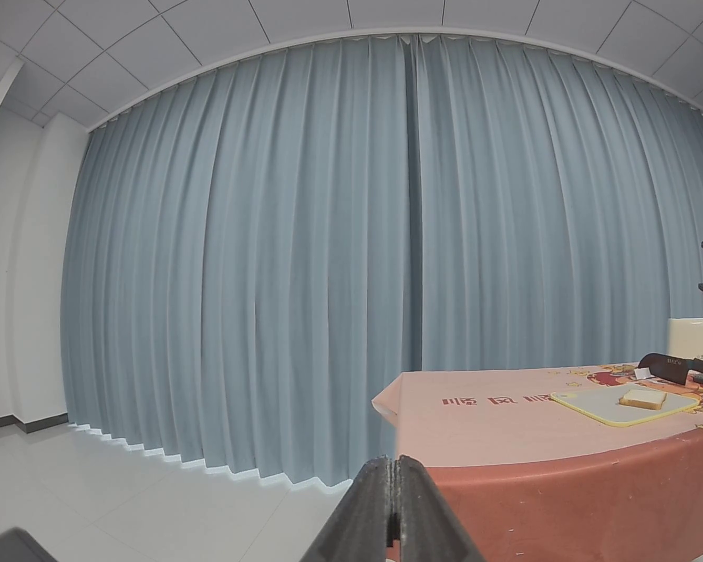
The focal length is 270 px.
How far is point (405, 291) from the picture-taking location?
4.120 feet

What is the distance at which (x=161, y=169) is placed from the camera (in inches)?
66.87

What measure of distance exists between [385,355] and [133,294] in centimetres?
169.6

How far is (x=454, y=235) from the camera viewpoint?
1291 millimetres

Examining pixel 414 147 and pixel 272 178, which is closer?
pixel 414 147

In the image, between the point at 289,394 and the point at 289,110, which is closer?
the point at 289,394

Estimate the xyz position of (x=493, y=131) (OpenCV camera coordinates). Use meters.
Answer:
(0.757, -0.864, 1.320)

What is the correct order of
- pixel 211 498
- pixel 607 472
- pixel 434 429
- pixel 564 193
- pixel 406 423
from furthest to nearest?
pixel 564 193, pixel 211 498, pixel 406 423, pixel 434 429, pixel 607 472

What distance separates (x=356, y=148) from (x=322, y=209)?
0.392 meters

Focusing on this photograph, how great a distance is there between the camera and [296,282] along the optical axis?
4.587ft

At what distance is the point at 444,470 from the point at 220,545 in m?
1.171

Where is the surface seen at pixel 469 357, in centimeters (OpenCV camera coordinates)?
(55.5, 35.4, 117.4)

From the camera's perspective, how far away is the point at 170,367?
1.450 m

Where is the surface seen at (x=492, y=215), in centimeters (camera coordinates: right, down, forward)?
(70.2, -35.0, 127.4)

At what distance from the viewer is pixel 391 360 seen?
1.220 meters

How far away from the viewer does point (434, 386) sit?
0.572 metres

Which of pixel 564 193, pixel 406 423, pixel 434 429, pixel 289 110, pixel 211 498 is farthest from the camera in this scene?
pixel 289 110

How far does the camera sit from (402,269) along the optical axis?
4.143 feet

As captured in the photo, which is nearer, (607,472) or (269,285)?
(607,472)

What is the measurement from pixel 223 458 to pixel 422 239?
167.0 centimetres

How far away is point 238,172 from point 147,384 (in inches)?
57.18

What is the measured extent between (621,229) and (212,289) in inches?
92.39

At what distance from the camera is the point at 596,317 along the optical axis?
3.586ft
